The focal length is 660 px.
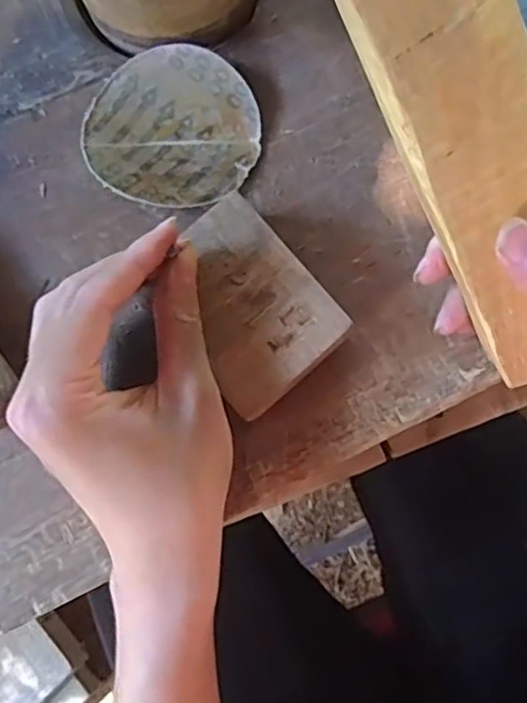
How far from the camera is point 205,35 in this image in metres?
0.347

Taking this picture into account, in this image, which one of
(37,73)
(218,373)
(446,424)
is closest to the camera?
(218,373)

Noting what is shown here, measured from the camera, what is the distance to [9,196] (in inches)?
13.57

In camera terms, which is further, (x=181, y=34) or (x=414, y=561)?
(x=414, y=561)

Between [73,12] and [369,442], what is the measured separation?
28.3 cm

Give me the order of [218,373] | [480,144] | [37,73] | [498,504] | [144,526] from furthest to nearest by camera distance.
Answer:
[498,504], [37,73], [218,373], [144,526], [480,144]

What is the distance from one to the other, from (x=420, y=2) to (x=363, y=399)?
17.6 cm

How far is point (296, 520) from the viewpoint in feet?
3.413

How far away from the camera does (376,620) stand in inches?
21.40

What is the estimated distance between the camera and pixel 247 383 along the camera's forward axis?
0.940 ft

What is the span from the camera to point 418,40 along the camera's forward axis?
212mm

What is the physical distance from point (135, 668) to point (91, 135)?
25.4 cm

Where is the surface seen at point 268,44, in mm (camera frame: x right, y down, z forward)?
(3, -167, 349)

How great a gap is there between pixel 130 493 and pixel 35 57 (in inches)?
9.82

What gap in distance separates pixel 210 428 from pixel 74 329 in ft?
0.217

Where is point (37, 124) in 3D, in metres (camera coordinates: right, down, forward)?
(-0.121, -0.122, 0.350)

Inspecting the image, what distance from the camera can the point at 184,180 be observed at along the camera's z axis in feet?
1.091

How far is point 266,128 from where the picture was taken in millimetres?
340

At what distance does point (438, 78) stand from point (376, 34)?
0.086 feet

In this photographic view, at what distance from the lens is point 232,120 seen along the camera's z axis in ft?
1.107

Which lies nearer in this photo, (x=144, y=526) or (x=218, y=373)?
(x=144, y=526)

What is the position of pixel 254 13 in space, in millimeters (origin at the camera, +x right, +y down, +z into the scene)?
(-5, -184, 348)
